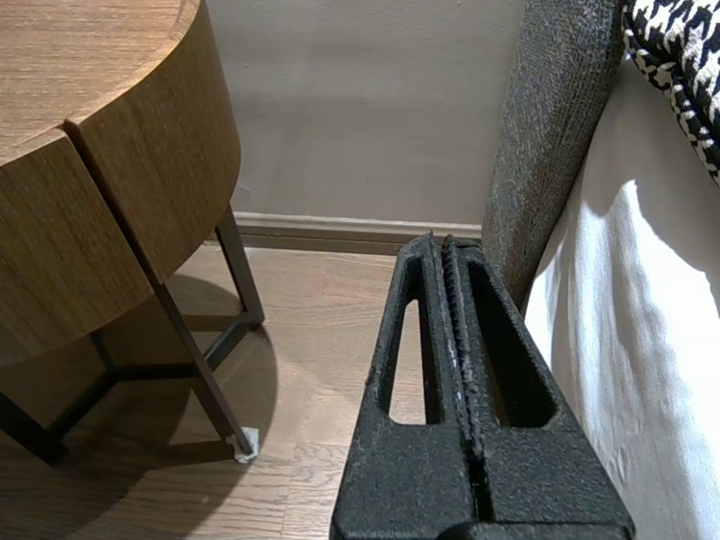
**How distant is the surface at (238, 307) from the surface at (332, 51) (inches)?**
18.5 in.

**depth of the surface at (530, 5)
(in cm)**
45.5 cm.

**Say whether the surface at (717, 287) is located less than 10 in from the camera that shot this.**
Yes.

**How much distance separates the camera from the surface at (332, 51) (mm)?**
628 mm.

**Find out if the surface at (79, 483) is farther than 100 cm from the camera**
No.

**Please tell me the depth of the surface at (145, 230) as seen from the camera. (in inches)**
14.3 in.

